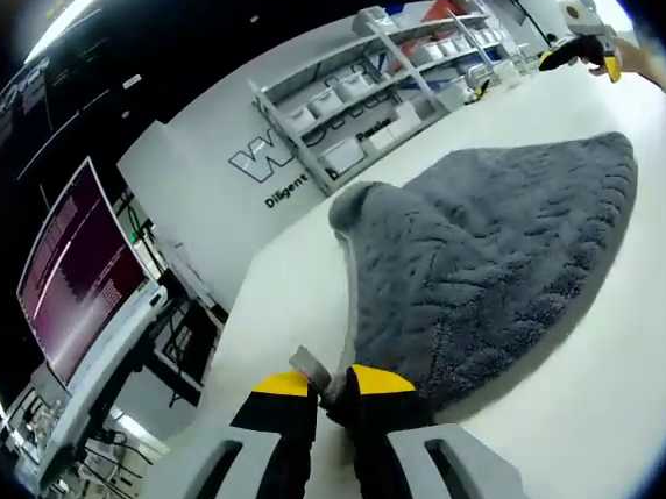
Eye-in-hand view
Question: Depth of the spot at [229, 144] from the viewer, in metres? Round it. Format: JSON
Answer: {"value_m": 2.41}

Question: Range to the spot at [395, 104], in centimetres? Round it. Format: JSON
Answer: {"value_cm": 270}

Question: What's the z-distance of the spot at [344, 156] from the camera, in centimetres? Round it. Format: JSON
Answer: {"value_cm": 233}

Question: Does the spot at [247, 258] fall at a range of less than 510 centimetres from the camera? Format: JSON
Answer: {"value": true}

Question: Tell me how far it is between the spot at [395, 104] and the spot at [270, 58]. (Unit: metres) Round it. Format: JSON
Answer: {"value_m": 1.68}

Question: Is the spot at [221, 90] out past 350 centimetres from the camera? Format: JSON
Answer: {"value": false}

